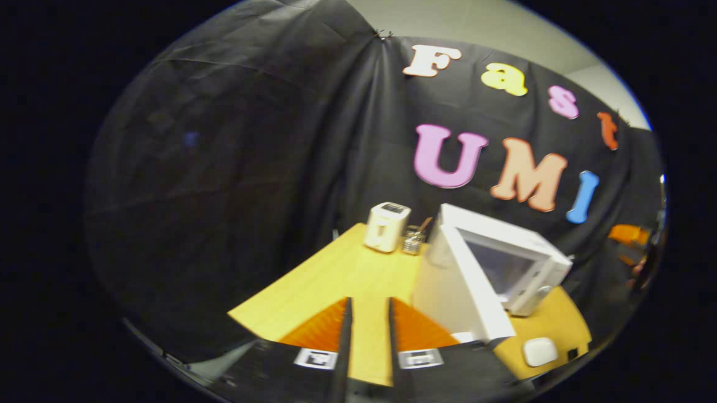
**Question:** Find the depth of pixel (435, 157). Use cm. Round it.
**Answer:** 82 centimetres

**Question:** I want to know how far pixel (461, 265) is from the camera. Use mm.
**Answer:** 225 millimetres

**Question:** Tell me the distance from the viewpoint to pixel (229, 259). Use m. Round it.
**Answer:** 0.47 metres

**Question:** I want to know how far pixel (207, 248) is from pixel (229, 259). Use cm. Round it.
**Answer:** 9 centimetres

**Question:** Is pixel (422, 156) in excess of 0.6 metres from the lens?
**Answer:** yes

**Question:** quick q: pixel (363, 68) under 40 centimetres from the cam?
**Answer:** no

